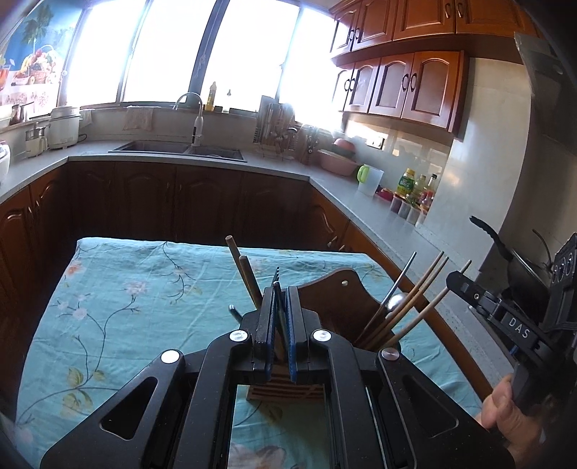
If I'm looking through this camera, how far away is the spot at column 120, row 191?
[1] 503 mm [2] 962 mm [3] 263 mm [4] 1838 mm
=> 2
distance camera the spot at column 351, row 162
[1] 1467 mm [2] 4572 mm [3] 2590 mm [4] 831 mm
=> 1
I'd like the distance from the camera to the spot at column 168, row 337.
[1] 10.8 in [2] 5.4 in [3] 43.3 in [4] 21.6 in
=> 1
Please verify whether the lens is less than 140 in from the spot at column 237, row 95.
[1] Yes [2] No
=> 1
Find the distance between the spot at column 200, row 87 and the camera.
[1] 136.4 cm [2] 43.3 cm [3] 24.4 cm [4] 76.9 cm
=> 1
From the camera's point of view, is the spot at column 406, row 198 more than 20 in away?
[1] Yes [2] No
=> 1
